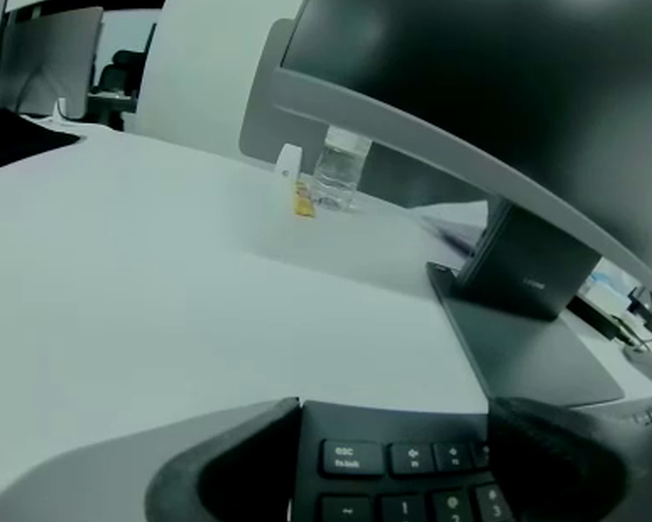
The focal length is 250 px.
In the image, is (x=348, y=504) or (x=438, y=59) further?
(x=438, y=59)

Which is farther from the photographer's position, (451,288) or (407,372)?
(451,288)

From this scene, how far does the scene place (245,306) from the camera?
169 millimetres

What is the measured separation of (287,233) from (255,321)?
133 mm

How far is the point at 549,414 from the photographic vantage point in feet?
0.154

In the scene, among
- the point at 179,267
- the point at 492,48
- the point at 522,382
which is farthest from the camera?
the point at 179,267

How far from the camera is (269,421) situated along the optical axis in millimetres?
70

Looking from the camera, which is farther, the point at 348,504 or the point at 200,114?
the point at 200,114

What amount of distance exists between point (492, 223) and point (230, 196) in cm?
30.1

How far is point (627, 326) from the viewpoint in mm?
299

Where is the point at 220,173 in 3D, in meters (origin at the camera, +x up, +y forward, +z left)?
(0.136, 0.401, 0.169)

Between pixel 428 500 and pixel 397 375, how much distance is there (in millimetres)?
82

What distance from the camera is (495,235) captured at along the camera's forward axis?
0.194m

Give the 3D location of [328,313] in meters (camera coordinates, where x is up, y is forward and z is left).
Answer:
(-0.037, 0.181, -0.001)

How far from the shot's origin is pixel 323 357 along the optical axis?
145mm

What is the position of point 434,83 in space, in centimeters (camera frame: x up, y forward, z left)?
(8.3, 9.7, -4.5)

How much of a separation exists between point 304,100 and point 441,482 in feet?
0.529

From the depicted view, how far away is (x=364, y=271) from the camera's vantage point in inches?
9.68

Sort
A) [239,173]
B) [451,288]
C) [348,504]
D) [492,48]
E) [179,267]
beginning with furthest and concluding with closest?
[239,173]
[451,288]
[179,267]
[492,48]
[348,504]

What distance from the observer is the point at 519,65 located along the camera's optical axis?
0.085 meters

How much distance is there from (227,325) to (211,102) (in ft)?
1.552

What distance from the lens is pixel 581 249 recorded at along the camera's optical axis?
0.607 ft

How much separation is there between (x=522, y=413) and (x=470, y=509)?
41mm
